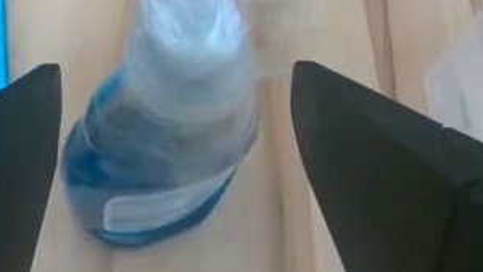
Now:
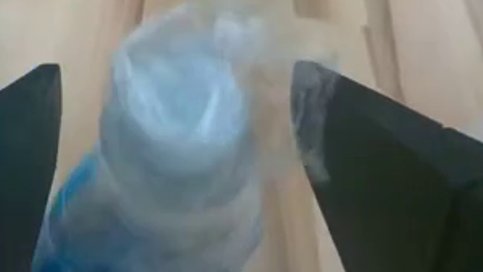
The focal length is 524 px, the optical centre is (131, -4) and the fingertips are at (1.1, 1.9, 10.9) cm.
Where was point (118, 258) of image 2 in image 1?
[143, 146]
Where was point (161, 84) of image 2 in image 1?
[177, 10]
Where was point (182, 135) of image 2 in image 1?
[192, 48]
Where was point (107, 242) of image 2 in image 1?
[133, 133]
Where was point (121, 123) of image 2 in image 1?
[145, 39]
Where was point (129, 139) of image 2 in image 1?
[151, 51]
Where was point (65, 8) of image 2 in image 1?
out of view
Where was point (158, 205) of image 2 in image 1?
[173, 103]
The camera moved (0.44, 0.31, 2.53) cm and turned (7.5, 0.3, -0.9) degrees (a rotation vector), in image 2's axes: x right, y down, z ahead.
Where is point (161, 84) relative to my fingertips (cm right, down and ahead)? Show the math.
Match in image 1: (177, 10)
Lens distortion: small
With the camera's turn undone = (177, 10) rotated by (-7.5, -0.3, 0.9) degrees = (174, 80)
Disparity in x = 174 - 161 = 13 px
Pixels from centre = 174 - 131 = 43 px
Depth = (focal length * move right - pixels from centre * move ahead) / disparity = (524 * 0.44 - 43 * 2.53) / 13 = (230.56 - 108.79) / 13 = 121.77 / 13 = 9.4 cm
Right of the camera = (x - centre x) * depth / focal length = (161 - 131) * 9.4 / 524 = 0.5 cm
Down from the camera = (y - centre y) * depth / focal length = (84 - (-4)) * 9.4 / 524 = 1.6 cm
From the fingertips = (right, down, depth) - fingertips = (0.5, 1.6, 9.4) - (1.1, 1.9, 10.9) = (-0.6, -0.3, -1.5) cm
Between the fingers? yes
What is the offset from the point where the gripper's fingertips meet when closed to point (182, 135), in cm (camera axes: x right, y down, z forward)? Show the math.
Match in image 1: (192, 48)
Lens distortion: small
With the camera's turn undone = (192, 48) rotated by (-7.5, -0.3, 0.9) degrees = (189, 119)
Disparity in y = 119 - 135 = -16 px
Pixels from centre = 119 - (-4) = 123 px
Depth = (focal length * move down - pixels from centre * move ahead) / disparity = (524 * 0.31 - 123 * 2.53) / (-16) = (162.44 - 311.19) / (-16) = -148.75 / (-16) = 9.3 cm
Right of the camera = (x - centre x) * depth / focal length = (182 - 131) * 9.3 / 524 = 0.9 cm
Down from the camera = (y - centre y) * depth / focal length = (135 - (-4)) * 9.3 / 524 = 2.5 cm
From the fingertips = (right, down, depth) - fingertips = (0.9, 2.5, 9.3) - (1.1, 1.9, 10.9) = (-0.2, 0.6, -1.6) cm
Between the fingers? yes
